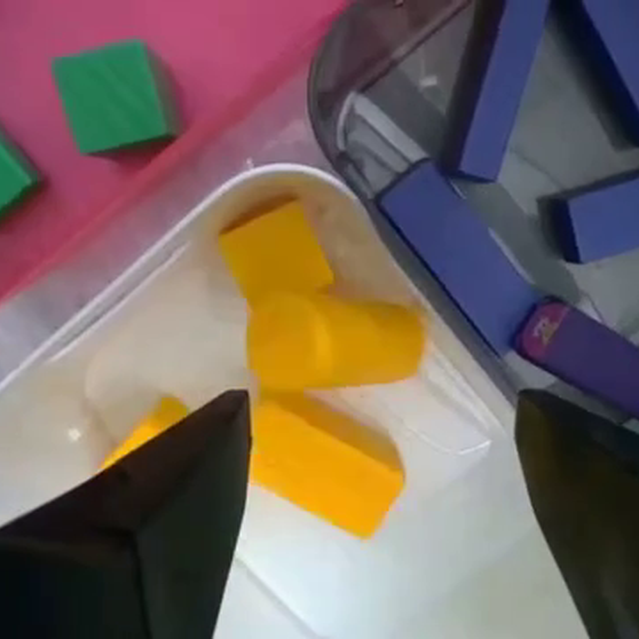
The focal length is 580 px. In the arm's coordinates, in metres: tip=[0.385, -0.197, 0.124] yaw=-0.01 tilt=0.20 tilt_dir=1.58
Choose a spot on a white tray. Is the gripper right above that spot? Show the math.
White tray: pixel (31, 442)
Going straight down, the gripper lands at: (365, 343)
Offset right in the image ≈ -0.110 m
Offset up in the image ≈ -0.037 m
Image right, in the arm's axes = (cos(yaw), sin(yaw)) = (cos(-0.01), sin(-0.01)) = (1.000, -0.010)
Image up, in the arm's axes = (-sin(yaw), cos(yaw)) = (0.010, 1.000)
Move = offset right * image right + offset up * image up = -0.110 * (1.000, -0.010) + (-0.037) * (0.010, 1.000) = (-0.110, -0.036) m
New position = tip + move = (0.385, -0.197) + (-0.110, -0.036) = (0.275, -0.233) m
Distance to move = sqrt((-0.110)^2 + (-0.036)^2) = 0.116 m
Lined up (within 0.02 m)? 0.116 >= 0.02, so no
